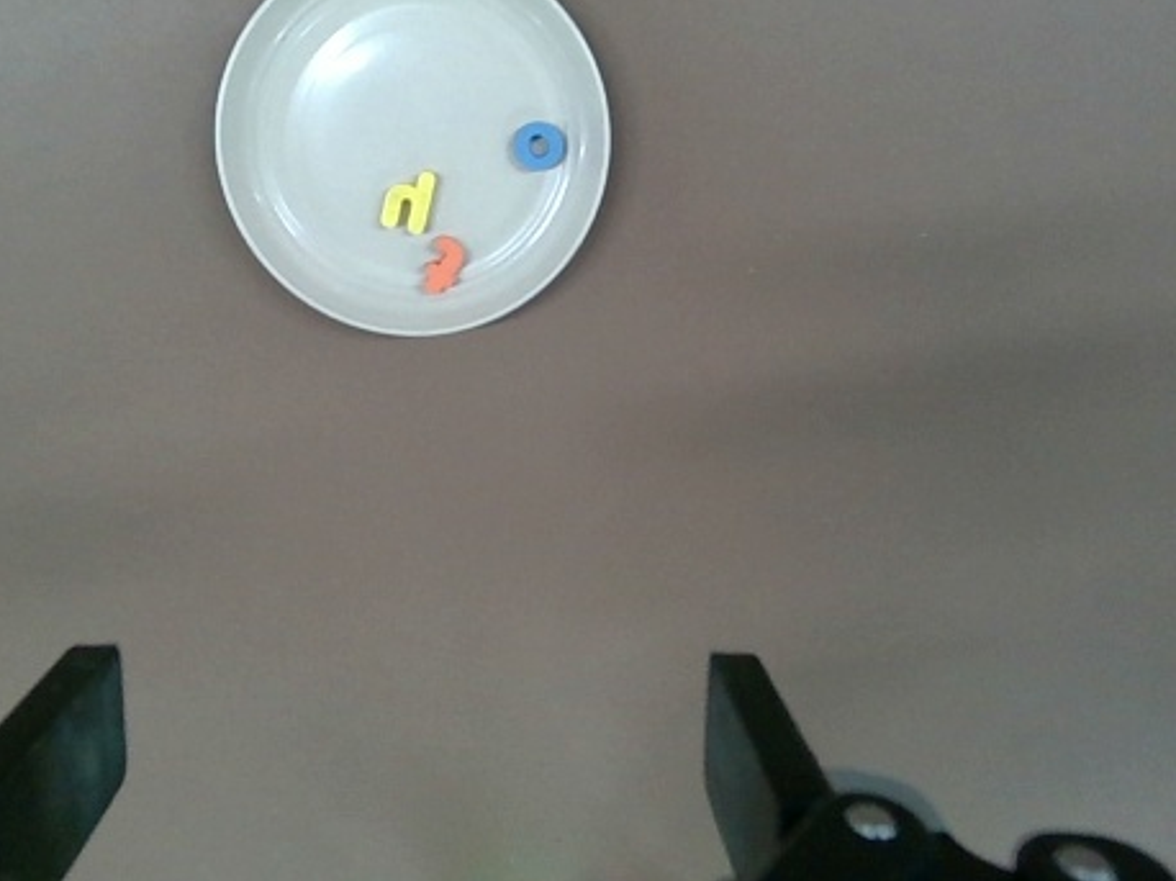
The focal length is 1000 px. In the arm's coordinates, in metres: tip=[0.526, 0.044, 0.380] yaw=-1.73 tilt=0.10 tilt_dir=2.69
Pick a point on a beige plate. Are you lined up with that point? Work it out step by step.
Beige plate: at (358, 52)
Spot straight below the gripper: (482, 276)
Gap right in the image ≈ -0.062 m
Gap up in the image ≈ 0.117 m
Image right, in the arm's axes = (cos(yaw), sin(yaw)) = (cos(-1.73), sin(-1.73)) = (-0.159, -0.987)
Image up, in the arm's axes = (-sin(yaw), cos(yaw)) = (0.987, -0.159)
Move = gap right · image right + gap up · image up = -0.062 · (-0.159, -0.987) + 0.117 · (0.987, -0.159) = (0.125, 0.043) m
Target = tip + move = (0.526, 0.044) + (0.125, 0.043) = (0.651, 0.087) m
Distance to move = √(0.125² + 0.043²) = 0.132 m
Lined up (within 0.02 m)? 0.132 ≥ 0.02, so no
